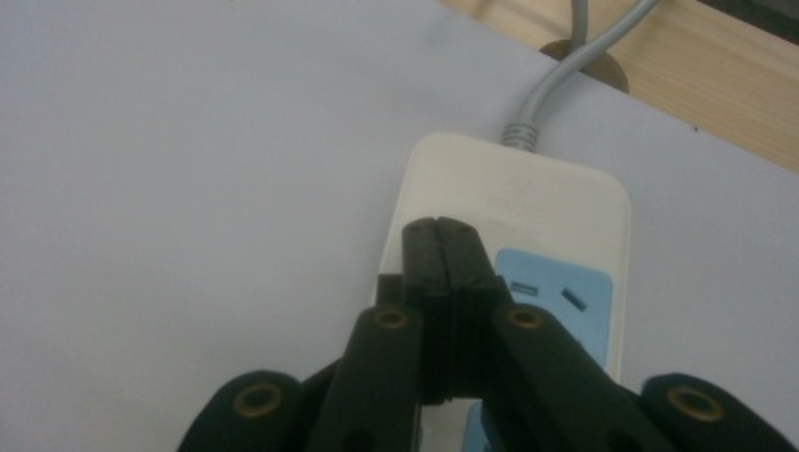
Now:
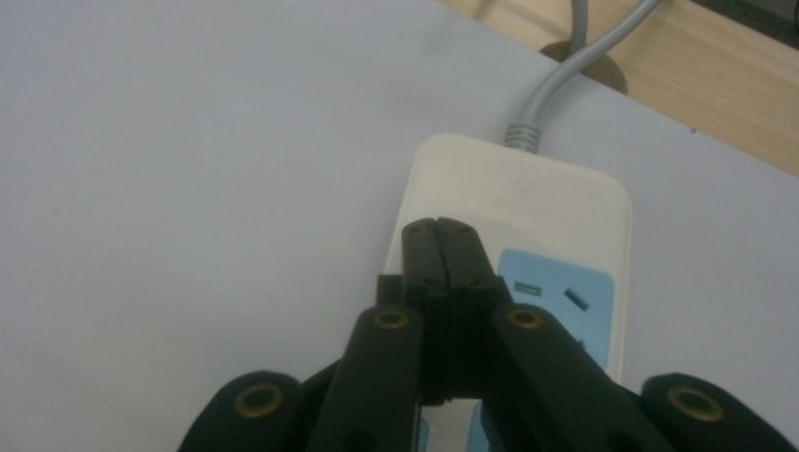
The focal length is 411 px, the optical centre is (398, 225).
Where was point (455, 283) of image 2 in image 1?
on the gripper
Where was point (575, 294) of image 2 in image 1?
[573, 294]
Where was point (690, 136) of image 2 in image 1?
[691, 134]
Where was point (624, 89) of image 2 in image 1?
[625, 87]
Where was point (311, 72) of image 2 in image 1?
[310, 72]
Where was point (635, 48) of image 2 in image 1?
[637, 45]
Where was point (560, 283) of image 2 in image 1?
[557, 283]
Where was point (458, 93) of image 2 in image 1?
[457, 92]
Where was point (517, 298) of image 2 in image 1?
[515, 298]
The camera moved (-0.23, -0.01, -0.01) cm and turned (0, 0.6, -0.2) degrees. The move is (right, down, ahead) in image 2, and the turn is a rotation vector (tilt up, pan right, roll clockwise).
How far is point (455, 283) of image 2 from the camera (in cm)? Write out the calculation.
In image 1: it moves with the camera, so can't triangulate
Depth ≈ 7.8 cm
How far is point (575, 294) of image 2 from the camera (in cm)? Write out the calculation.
In image 1: (573, 294)
Lens distortion: small
Corrected for the turn = (573, 294) rotated by (0, -0.6, 0.2) degrees = (568, 294)
Disparity in x = 568 − 575 = -7 px, too small to triangulate
Depth ≈ 12.0 cm
